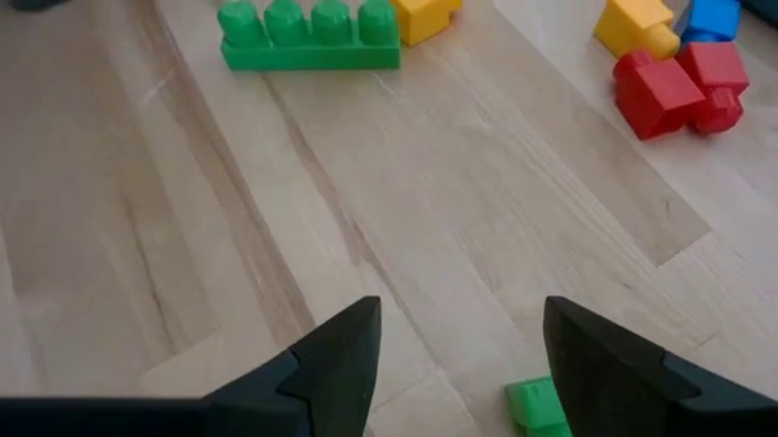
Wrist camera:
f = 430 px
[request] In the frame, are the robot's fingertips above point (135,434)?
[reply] yes
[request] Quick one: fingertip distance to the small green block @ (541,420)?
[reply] 0.109 m
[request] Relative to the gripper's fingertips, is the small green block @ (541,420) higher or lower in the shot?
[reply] lower
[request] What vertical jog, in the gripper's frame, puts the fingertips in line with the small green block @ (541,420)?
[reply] 0.086 m down
